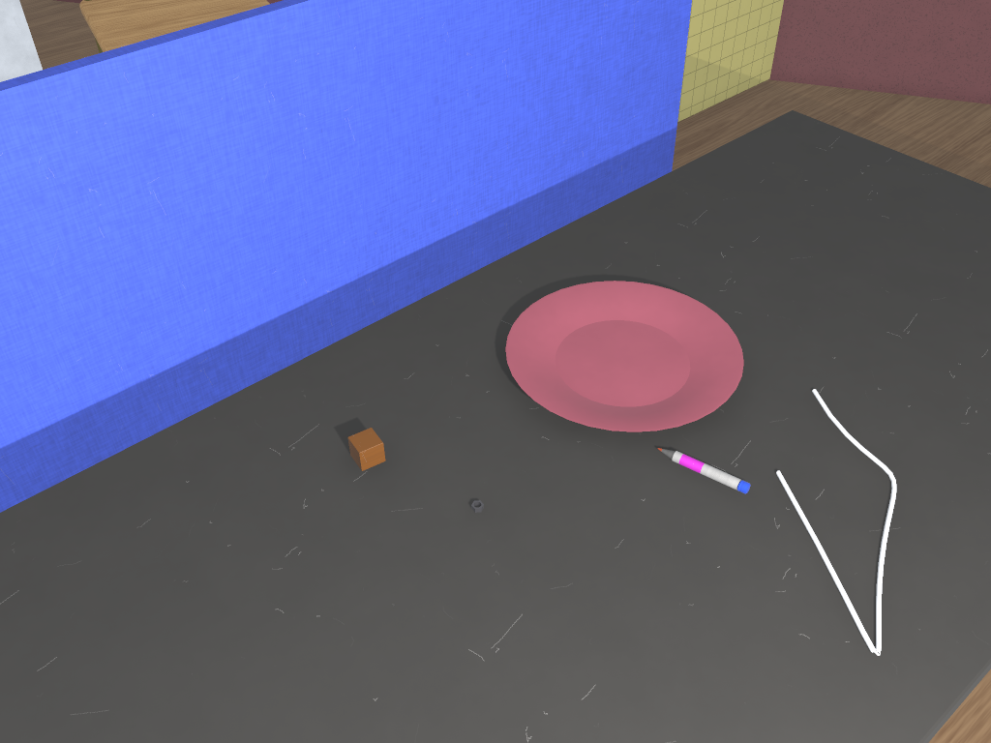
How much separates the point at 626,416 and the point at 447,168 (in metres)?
0.551

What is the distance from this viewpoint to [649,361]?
99.9cm

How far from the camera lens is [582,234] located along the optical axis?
3.903ft

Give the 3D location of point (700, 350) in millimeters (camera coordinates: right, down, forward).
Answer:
(213, -22, 1004)

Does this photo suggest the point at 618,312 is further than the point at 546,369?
Yes

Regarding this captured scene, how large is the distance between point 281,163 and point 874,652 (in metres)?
0.820

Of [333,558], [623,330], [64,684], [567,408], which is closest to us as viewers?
[64,684]

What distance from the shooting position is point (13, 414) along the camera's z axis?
1.068 m

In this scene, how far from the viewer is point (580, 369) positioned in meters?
0.991

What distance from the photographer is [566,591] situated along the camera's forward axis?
2.581 ft

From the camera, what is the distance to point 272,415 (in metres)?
0.951

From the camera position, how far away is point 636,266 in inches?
44.73

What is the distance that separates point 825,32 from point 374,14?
2330 millimetres

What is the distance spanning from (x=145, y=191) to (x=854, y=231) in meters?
0.833

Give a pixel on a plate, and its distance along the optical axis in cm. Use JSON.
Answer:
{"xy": [624, 356], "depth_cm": 100.5}

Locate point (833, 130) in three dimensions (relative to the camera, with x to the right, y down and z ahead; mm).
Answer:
(488, -348, 1389)

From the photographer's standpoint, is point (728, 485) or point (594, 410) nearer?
point (728, 485)

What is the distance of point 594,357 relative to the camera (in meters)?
1.005
